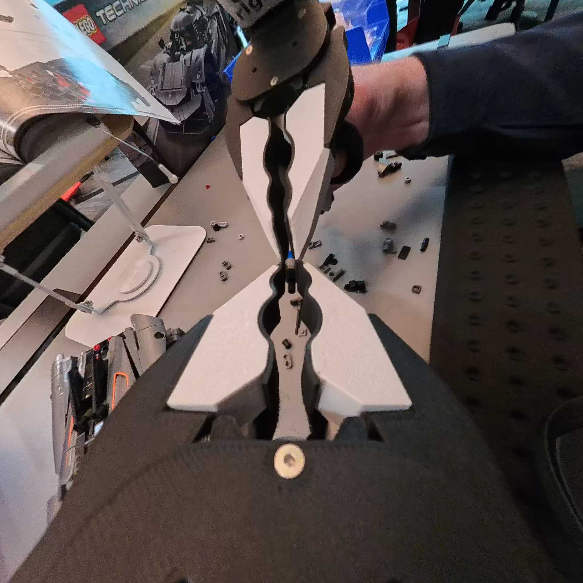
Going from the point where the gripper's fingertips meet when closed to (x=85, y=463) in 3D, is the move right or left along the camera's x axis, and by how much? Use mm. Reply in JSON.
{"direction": "left", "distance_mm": 44}

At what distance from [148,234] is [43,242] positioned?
0.97m

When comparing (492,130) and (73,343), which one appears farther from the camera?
(73,343)

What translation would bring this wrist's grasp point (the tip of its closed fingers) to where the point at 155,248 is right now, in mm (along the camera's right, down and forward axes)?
(-231, -57, 263)

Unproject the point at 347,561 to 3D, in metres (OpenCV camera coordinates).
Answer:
(0.009, 0.042, 0.038)

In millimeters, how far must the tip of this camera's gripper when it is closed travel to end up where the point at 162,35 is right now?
603

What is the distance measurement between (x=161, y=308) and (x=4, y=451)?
0.774 feet

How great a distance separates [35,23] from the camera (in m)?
0.27

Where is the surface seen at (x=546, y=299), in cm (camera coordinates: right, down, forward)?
(19.2, 0.6, 18.4)

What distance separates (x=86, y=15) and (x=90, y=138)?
279 millimetres

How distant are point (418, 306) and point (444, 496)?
0.690ft

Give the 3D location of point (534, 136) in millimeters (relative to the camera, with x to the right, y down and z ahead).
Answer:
(231, -147, 232)

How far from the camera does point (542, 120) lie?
22.4 centimetres

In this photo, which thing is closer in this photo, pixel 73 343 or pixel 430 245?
pixel 430 245

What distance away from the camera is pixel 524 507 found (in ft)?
0.44

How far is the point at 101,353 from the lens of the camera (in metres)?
0.23

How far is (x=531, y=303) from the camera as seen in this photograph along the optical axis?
186mm

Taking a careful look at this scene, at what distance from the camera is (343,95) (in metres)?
0.13

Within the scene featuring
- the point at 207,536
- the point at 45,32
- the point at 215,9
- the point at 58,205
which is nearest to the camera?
the point at 207,536

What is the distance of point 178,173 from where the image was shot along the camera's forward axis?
53.5 cm

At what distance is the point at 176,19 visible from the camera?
0.47 meters

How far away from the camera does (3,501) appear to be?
255 millimetres

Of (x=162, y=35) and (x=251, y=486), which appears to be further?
(x=162, y=35)

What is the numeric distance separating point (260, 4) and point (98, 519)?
0.24 metres

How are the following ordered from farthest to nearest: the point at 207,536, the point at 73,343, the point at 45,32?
1. the point at 73,343
2. the point at 45,32
3. the point at 207,536

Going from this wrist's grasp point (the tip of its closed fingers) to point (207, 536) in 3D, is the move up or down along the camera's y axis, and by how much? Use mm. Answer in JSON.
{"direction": "down", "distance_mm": 56}

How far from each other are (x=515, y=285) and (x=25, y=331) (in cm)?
66.3
